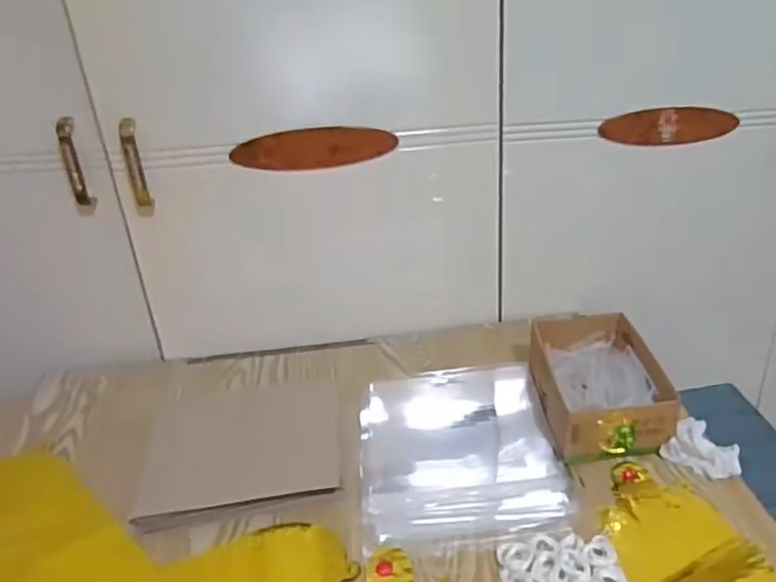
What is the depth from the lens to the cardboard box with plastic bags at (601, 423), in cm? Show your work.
Edge pixels: (534, 387), (675, 388)
Physical size across the view ≈ 16.2 cm
Size in the image = √((675 − 534)² + (388 − 387)²) = 141 px
Focal length ≈ 660 px
Depth = focal length × physical size ÷ size in the image = 660 × 16.2 ÷ 141 = 75.8 cm
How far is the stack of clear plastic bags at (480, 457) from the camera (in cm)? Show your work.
Edge pixels: (359, 477), (568, 477)
Physical size across the view ≈ 23.5 cm
Size in the image = 568 − 359 = 209 px
Depth = focal length × physical size ÷ size in the image = 660 × 23.5 ÷ 209 = 74.2 cm
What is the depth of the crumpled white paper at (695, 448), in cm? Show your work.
Edge pixels: (668, 440), (741, 474)
Physical size across the view ≈ 8.4 cm
Size in the image = √((741 − 668)² + (474 − 440)²) = 81 px
Depth = focal length × physical size ÷ size in the image = 660 × 8.4 ÷ 81 = 68.4 cm
